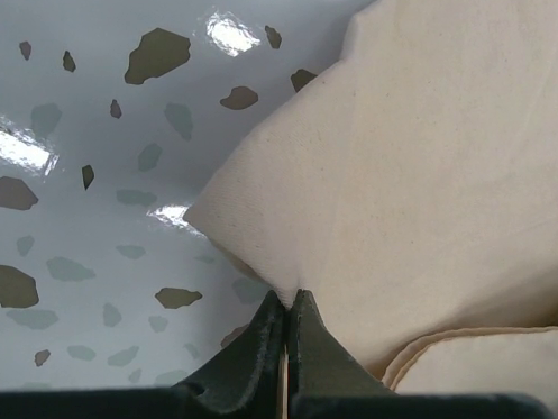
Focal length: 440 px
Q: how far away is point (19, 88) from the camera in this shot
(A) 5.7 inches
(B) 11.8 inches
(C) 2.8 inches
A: A
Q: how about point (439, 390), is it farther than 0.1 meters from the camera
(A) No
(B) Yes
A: B
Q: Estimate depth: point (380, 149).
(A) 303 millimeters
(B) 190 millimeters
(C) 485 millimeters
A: B
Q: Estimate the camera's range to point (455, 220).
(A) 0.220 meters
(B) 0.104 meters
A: A
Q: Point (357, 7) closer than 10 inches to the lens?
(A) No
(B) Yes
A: B
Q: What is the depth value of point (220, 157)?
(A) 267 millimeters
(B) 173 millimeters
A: B
